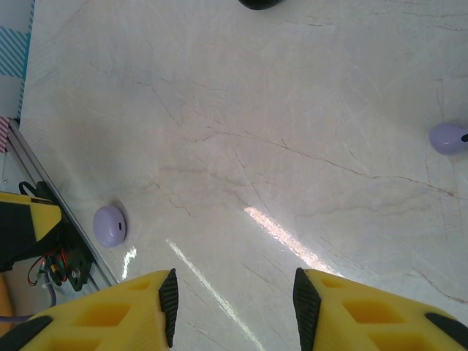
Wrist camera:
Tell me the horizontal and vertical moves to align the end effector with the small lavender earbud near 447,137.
You'd go 0.100 m to the right and 0.030 m up.
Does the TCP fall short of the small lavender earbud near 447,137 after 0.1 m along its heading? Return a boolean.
false
